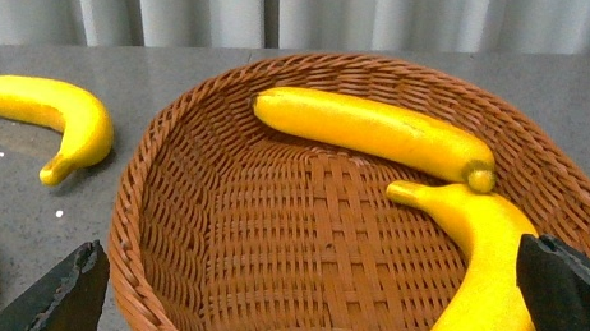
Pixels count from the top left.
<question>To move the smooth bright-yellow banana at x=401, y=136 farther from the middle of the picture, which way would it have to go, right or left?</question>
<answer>right</answer>
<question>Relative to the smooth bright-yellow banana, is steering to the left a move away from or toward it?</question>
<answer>away from</answer>
